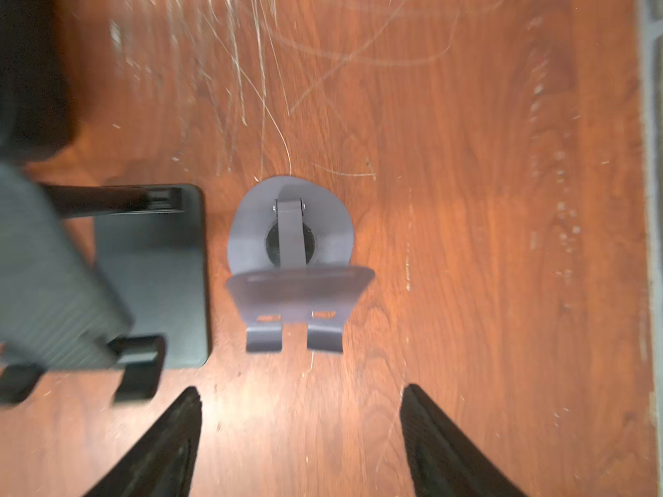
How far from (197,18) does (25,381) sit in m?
0.208

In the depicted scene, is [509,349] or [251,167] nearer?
[251,167]

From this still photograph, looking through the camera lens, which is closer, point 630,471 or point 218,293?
point 218,293

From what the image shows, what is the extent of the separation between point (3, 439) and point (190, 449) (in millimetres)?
219

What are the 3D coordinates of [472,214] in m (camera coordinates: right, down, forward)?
(0.096, -0.022, 0.204)

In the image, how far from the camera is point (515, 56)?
0.658 ft

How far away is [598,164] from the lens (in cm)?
21.5

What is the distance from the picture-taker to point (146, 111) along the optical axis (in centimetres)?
17.1

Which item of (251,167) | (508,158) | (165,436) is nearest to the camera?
(165,436)

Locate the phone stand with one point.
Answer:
[294, 297]

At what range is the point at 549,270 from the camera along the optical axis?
216 millimetres

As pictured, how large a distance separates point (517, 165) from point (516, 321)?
4.05 inches

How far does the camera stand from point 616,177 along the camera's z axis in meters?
0.218

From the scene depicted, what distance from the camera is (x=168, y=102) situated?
17.3 centimetres

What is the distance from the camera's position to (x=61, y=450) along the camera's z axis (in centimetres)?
18.1

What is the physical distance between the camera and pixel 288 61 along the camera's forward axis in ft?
0.600

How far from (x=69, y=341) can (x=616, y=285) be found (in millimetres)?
329

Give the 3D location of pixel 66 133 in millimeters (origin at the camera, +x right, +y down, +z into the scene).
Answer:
(-166, -67, 157)
